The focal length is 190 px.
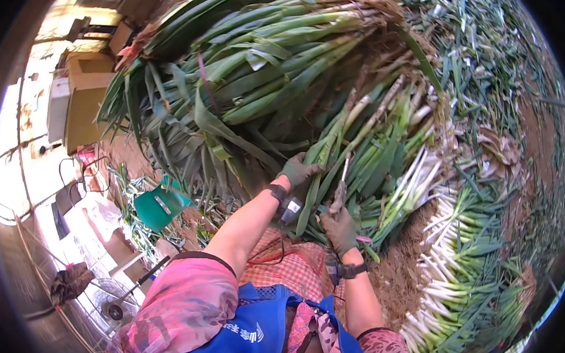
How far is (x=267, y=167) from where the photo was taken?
577 mm

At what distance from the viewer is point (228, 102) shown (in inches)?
15.66

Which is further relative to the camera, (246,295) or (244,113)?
(244,113)

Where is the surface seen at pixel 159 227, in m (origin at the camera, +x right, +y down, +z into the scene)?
(-0.738, 0.297, 0.966)

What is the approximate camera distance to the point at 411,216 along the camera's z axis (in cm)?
92.9

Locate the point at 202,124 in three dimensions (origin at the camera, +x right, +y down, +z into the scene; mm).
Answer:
(-176, -117, 395)

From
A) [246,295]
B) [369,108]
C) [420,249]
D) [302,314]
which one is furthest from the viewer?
[420,249]

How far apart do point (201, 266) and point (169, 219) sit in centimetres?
105.6

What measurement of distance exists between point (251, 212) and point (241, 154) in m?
0.23

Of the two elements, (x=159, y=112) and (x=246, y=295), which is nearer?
(x=246, y=295)

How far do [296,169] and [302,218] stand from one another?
0.587 ft

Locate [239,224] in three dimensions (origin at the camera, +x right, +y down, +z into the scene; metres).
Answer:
(-0.081, 0.089, 0.349)

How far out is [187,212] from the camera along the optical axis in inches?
57.24

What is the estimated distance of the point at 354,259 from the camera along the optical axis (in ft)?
1.30

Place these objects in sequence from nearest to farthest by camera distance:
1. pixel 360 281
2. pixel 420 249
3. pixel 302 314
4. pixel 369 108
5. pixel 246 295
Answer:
pixel 302 314 → pixel 246 295 → pixel 360 281 → pixel 369 108 → pixel 420 249

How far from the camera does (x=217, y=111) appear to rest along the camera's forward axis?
40.7 centimetres

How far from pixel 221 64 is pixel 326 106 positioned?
1.003 feet

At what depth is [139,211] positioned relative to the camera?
89.7cm

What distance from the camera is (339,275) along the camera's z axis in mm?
417

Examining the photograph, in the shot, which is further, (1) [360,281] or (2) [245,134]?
(2) [245,134]

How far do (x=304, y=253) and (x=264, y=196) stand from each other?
0.27 metres

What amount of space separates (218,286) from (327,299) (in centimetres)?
24.1

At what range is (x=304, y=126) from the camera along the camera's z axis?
0.57 meters
